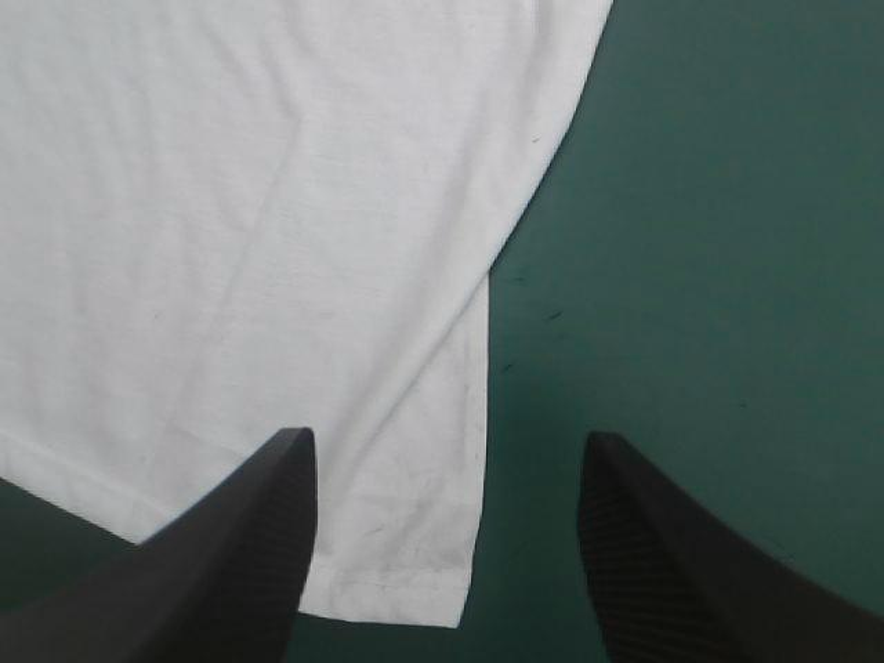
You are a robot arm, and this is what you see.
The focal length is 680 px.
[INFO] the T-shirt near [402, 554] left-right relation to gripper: Left.
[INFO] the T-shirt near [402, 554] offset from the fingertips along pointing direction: 14 centimetres.
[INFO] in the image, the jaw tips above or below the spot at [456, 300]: Below.
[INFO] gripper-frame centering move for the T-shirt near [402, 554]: 2 centimetres left, 14 centimetres down.
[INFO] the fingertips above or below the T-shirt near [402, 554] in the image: Above.
